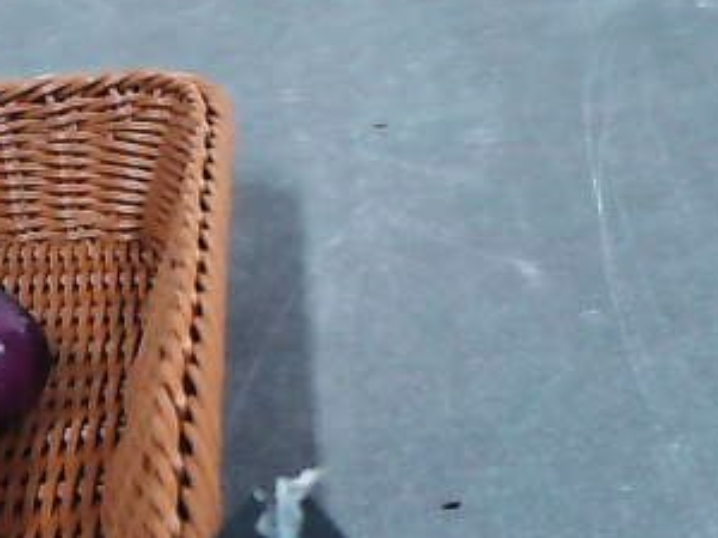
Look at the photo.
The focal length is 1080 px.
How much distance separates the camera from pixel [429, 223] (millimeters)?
419
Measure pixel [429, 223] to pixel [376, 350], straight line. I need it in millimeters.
83
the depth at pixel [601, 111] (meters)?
0.493
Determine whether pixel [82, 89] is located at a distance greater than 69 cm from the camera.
no
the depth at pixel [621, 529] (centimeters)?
28.3
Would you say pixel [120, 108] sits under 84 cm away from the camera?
yes
